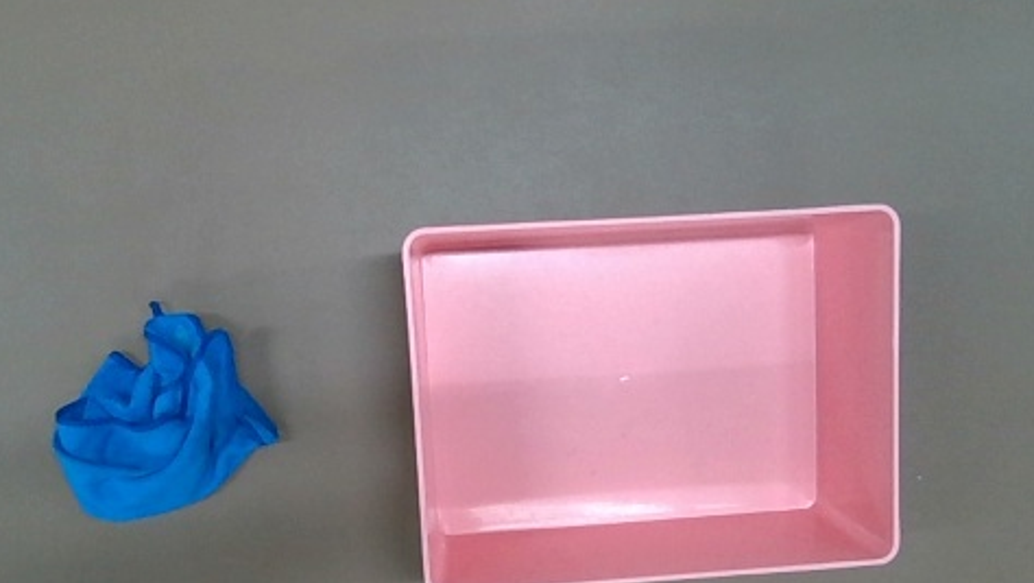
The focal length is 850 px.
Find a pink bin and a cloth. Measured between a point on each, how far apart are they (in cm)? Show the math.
Pink bin: pixel (659, 398), depth ≈ 64.4 cm
Cloth: pixel (153, 435), depth ≈ 60.5 cm
Difference in the image plane ≈ 37.3 cm
Depth difference = 64.4 - 60.5 = 3.9 cm
Straight-line distance = √(difference in the image plane² + depth difference²) = √(37.3² + 3.9²) = 37.5 cm
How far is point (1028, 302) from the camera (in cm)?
64.9
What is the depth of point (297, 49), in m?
0.603
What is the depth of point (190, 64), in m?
0.601
